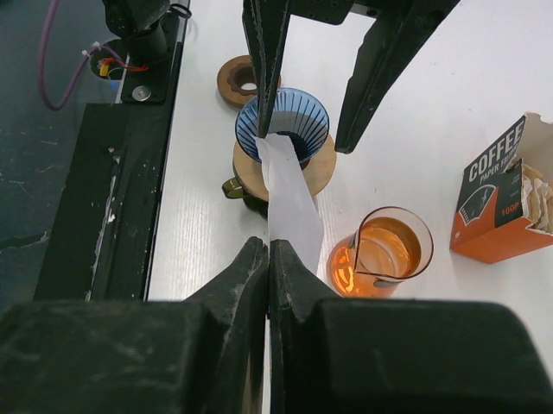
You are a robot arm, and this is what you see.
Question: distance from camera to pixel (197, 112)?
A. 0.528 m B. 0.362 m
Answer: A.

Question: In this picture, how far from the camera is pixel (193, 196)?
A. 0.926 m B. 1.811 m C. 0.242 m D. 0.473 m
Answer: D.

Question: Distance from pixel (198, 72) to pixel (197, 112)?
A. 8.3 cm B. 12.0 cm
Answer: A.

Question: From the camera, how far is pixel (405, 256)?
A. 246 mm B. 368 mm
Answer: B.

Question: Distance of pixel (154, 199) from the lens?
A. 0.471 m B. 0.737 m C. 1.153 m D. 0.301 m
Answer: A.

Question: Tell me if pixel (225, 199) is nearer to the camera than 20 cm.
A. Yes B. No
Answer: B.

